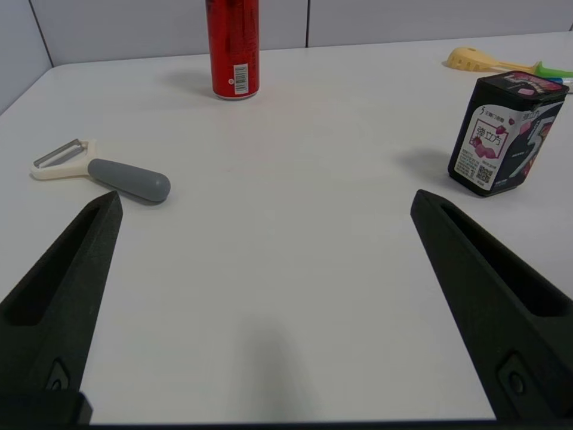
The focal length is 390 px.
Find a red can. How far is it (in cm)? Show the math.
Location: (235, 75)
Endpoints: (209, 49), (258, 49)
Span in the image = 258 − 209 = 49 px
Actual span ≈ 5.5 cm
Depth = focal length × actual span ÷ span in the image = 390 × 5.5 ÷ 49 = 43.8 cm
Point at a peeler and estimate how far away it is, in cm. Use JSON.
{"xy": [142, 183], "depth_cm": 30.3}
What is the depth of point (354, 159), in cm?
34.8
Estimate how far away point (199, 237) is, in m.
0.28
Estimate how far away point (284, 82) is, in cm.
49.9
